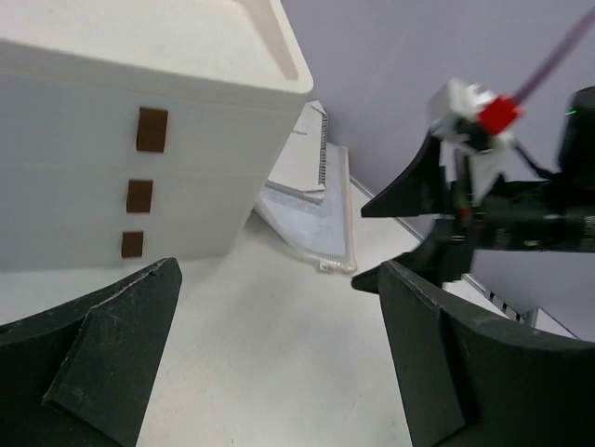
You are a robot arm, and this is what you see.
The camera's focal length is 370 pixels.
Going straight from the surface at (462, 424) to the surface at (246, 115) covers 11.0 inches.
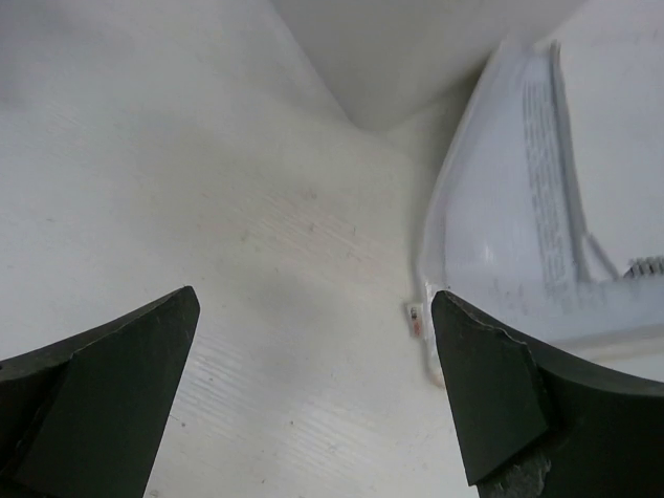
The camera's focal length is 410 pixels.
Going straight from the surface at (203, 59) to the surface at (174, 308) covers 9.3 inches.
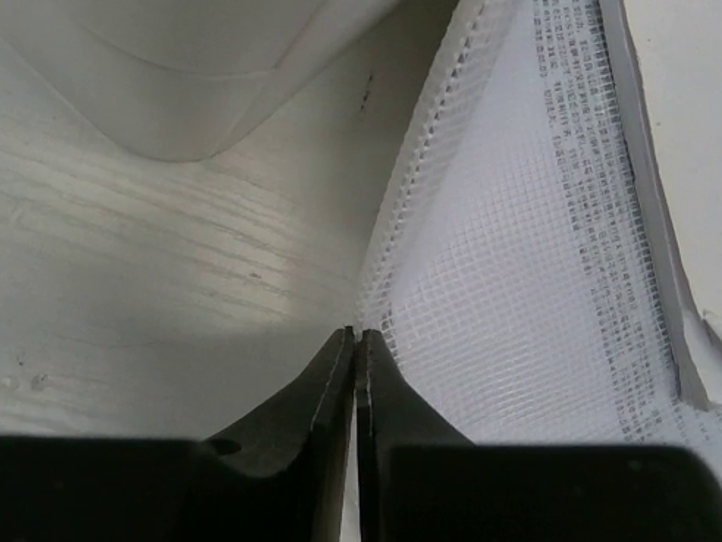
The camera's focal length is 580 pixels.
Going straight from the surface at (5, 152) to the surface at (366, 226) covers 3.6 inches.
